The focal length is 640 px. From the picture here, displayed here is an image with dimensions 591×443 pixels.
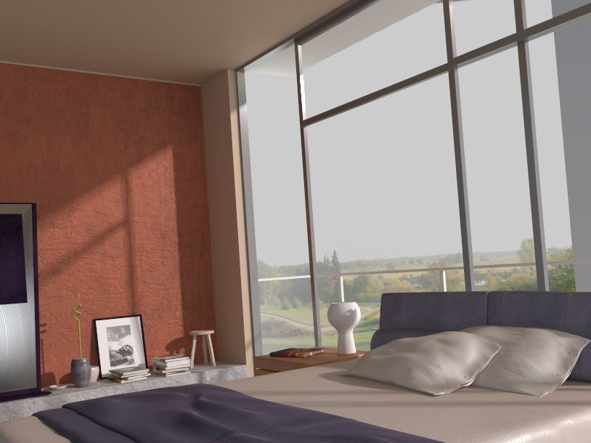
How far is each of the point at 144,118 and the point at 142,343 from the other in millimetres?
2212

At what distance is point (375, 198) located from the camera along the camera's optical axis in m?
23.1

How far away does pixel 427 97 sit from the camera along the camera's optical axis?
23.2 metres

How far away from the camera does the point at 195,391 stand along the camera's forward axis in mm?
3013

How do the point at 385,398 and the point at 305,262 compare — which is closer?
the point at 385,398

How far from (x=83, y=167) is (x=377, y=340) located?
353cm

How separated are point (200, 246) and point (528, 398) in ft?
14.9

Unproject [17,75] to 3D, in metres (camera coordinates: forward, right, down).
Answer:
(5.79, -2.48, -1.30)

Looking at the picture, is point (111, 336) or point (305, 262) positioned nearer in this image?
point (111, 336)

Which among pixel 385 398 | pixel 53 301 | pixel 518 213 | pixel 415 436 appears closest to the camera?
pixel 415 436

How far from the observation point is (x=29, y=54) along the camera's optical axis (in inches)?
221

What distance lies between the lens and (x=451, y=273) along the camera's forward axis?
22.6 meters

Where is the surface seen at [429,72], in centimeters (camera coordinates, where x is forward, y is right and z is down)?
(437, 90, -100)

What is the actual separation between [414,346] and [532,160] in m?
1.39

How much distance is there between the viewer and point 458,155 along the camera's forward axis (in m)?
4.12

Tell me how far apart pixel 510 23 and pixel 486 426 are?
23.4m

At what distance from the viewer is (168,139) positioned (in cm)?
655

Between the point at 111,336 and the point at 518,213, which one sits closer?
the point at 111,336

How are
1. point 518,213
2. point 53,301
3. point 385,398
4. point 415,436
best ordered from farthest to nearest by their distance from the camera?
point 518,213, point 53,301, point 385,398, point 415,436

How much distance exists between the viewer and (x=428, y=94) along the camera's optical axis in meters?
23.2

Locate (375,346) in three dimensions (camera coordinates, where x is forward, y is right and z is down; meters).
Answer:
(3.82, 0.48, 0.74)

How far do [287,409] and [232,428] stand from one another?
1.15 ft

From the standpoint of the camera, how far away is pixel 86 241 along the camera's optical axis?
5.98m
